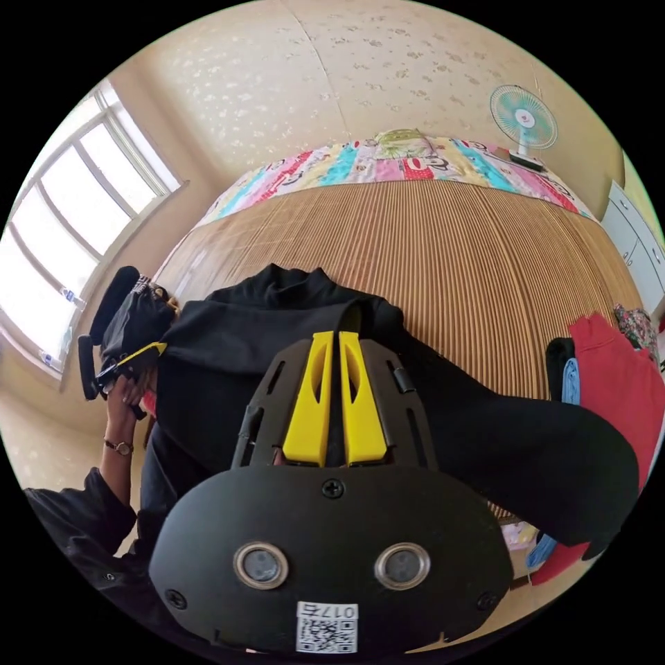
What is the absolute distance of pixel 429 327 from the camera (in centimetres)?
30.6

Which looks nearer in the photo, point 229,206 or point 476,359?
point 476,359

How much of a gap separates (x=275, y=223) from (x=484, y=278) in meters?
0.671

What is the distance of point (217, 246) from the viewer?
69.8 centimetres

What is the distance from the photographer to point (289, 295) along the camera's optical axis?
1.277 ft

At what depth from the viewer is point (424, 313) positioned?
320mm

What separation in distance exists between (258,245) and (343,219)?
0.293 m

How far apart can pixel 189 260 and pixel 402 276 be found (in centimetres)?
97.5

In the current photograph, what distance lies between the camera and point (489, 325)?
27.3 centimetres

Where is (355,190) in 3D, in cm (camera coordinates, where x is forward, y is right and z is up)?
(58.9, 8.1, 54.7)

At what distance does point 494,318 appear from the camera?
274 mm

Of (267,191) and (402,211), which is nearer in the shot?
(402,211)

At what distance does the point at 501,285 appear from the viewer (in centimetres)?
29.6

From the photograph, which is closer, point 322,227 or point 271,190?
point 322,227

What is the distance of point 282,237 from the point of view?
21.84 inches

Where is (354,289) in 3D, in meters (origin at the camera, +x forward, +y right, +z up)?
(0.387, 0.044, 0.104)

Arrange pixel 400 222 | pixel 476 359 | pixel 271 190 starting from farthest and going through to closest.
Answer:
pixel 271 190
pixel 400 222
pixel 476 359

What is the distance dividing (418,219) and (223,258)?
665 mm

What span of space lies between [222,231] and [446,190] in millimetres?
958

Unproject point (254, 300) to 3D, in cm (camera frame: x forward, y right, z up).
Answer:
(42.3, -18.1, 9.0)

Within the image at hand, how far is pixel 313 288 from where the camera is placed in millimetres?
388

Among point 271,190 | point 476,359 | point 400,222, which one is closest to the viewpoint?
point 476,359

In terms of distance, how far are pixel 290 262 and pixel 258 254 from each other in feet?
0.504
